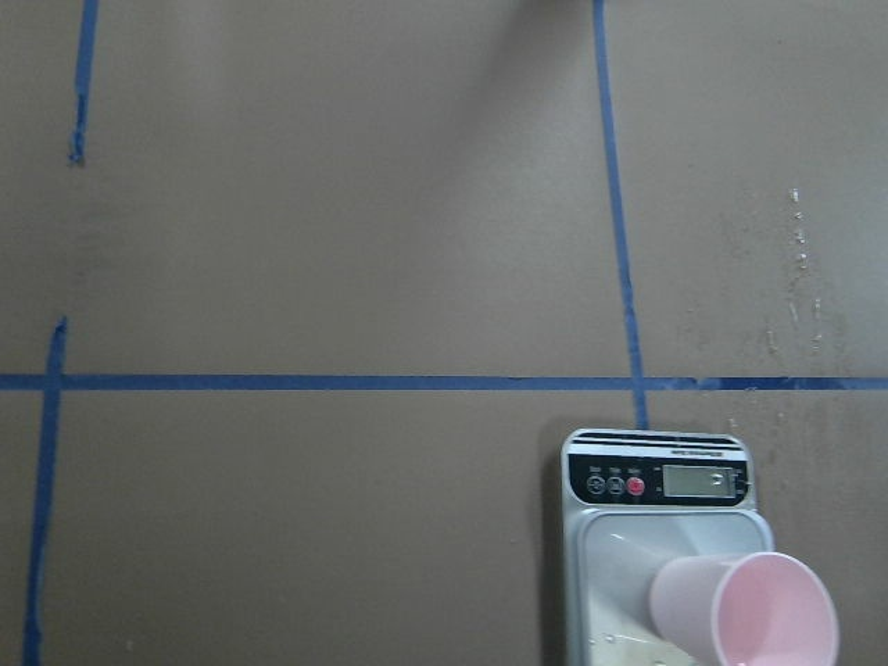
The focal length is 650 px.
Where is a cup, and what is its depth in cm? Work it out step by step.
Pixel: (756, 609)
Edges: (650, 609), (833, 609)
Size in pixels = 833 - 650 = 183 px
True size ≈ 10.3 cm
Distance = focal length * true size / size in pixels = 650 * 10.3 / 183 = 36.6 cm
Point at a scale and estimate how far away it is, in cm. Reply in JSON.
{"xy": [652, 498], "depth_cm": 45.3}
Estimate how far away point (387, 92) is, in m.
0.50
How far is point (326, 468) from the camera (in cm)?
42.6
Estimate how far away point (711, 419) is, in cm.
49.8
